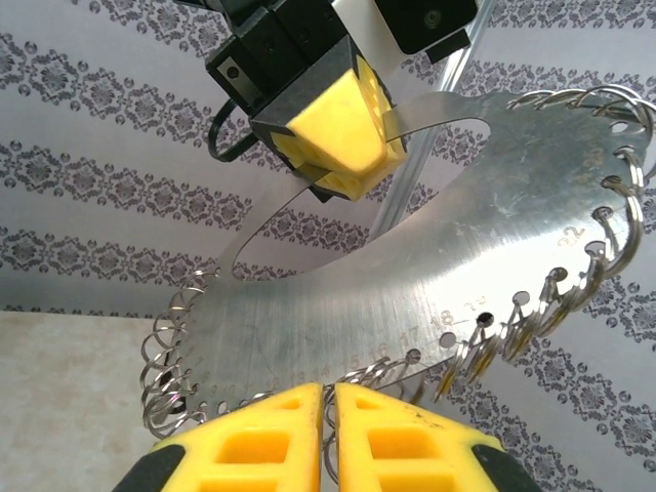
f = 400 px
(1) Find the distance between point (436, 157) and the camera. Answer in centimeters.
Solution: Roughly 87.1 centimeters.
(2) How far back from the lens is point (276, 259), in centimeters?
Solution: The camera is 85.8 centimeters from point (276, 259).
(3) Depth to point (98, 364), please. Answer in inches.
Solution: Point (98, 364) sits about 22.0 inches away.
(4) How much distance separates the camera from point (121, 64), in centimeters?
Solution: Roughly 58.0 centimeters from the viewpoint.
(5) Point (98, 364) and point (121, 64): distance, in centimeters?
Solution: About 43.1 centimeters, straight-line.
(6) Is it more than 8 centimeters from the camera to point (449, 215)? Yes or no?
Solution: yes
